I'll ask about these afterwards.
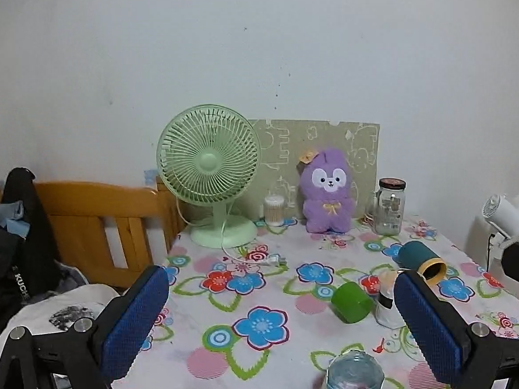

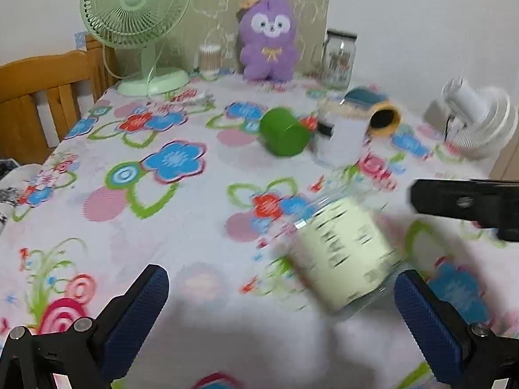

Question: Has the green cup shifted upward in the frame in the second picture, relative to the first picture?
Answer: Yes

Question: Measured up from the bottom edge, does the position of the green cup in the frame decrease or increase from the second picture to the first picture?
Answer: Decrease

